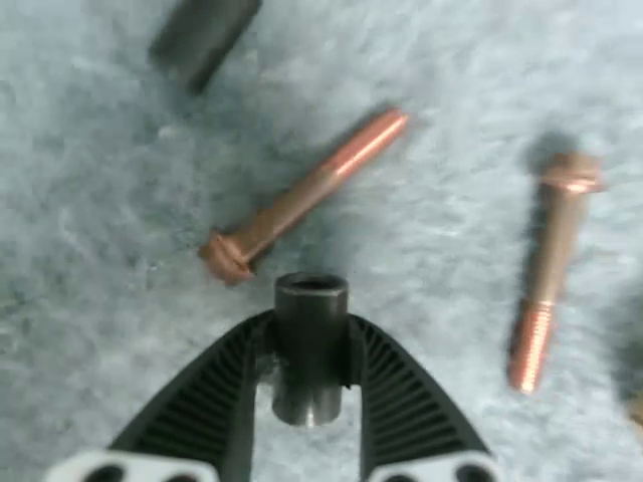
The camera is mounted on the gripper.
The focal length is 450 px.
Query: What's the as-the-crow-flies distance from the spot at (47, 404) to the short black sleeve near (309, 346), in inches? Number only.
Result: 3.5
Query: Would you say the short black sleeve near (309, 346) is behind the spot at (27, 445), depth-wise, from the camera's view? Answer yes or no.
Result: no
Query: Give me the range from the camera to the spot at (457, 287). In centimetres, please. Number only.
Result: 14.3
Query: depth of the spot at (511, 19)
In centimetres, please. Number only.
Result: 14.2
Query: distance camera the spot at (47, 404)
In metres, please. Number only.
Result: 0.139
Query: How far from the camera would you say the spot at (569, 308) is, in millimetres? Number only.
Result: 144
